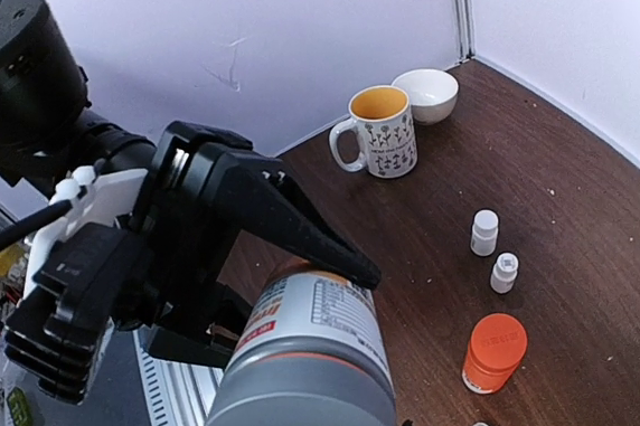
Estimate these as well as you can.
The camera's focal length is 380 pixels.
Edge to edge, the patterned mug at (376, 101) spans 122 mm.
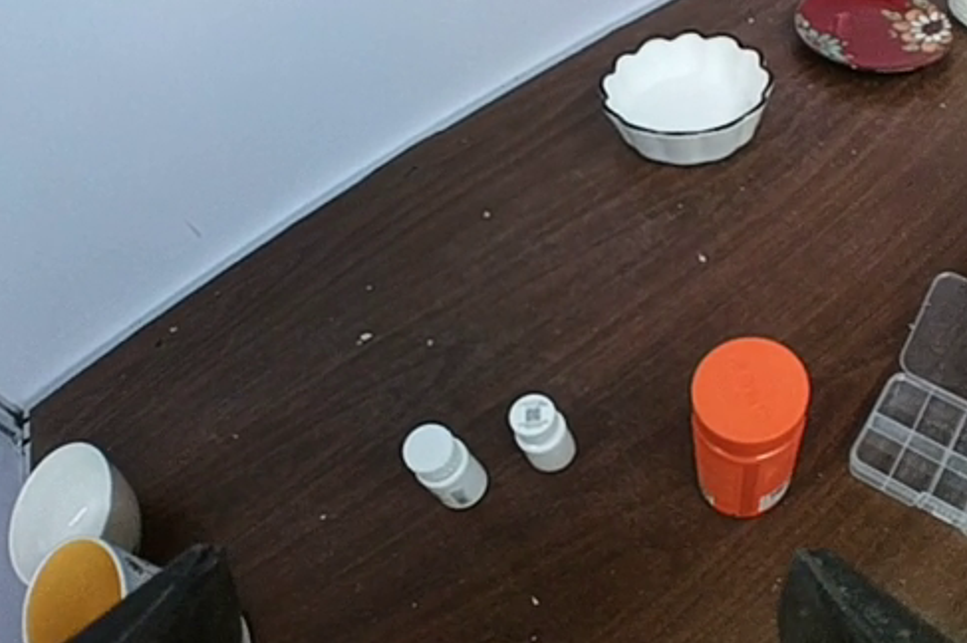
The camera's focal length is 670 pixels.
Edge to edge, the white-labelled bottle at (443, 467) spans 31 mm.
